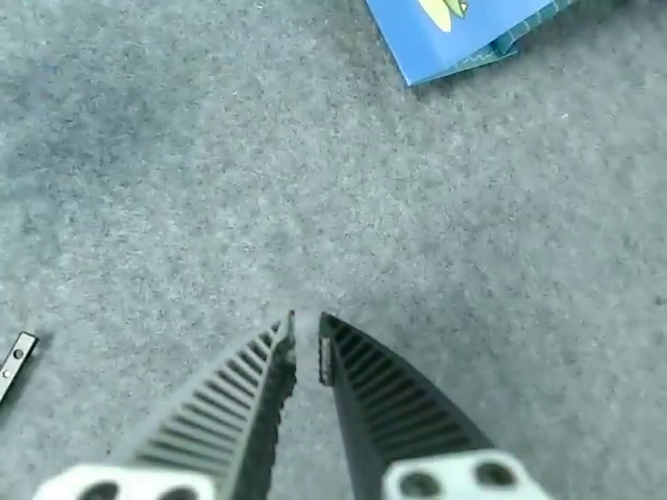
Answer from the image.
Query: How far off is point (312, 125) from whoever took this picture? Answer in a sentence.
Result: That's 241 millimeters.
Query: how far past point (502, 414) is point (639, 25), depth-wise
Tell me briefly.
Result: Close to 51 millimeters.
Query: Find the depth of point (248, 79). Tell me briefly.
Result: Somewhere near 239 millimeters.
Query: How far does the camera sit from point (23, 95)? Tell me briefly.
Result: Around 219 millimeters.
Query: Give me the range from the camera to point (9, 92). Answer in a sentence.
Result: It's roughly 218 millimeters from the lens.
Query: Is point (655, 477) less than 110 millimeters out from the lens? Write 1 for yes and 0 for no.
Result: 0
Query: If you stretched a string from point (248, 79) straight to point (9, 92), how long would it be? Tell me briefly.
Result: 110 millimeters or so.
